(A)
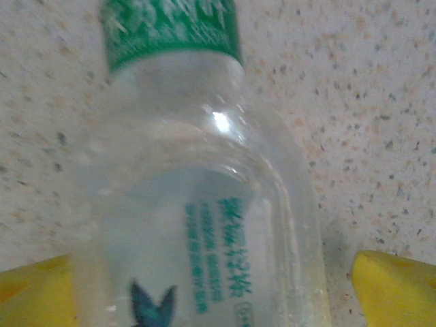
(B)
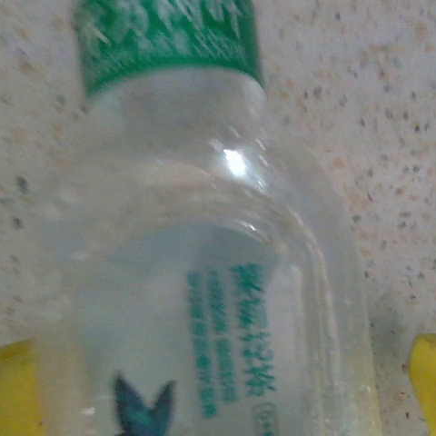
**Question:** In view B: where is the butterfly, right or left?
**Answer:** Left.

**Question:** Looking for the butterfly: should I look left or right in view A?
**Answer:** Left.

